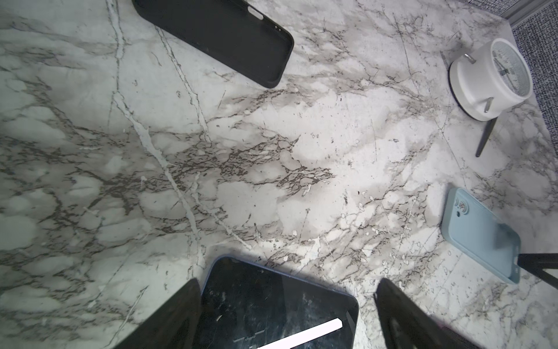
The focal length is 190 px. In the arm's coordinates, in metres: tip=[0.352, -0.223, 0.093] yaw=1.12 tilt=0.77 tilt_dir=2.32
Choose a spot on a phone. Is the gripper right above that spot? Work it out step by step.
Phone: at (272, 304)
Going straight down, the gripper lands at: (253, 265)
Gap right in the image ≈ 0.017 m
Gap up in the image ≈ -0.031 m
Image right, in the arm's axes = (cos(yaw), sin(yaw)) = (cos(1.12), sin(1.12)) = (0.436, 0.900)
Image up, in the arm's axes = (-sin(yaw), cos(yaw)) = (-0.900, 0.436)
Move = gap right · image right + gap up · image up = 0.017 · (0.436, 0.900) + (-0.031) · (-0.900, 0.436) = (0.035, 0.002) m
Target = tip + move = (0.352, -0.223) + (0.035, 0.002) = (0.387, -0.221) m
Length of the move = √(0.035² + 0.002²) = 0.035 m
Lined up (within 0.02 m)? 0.035 ≥ 0.02, so no
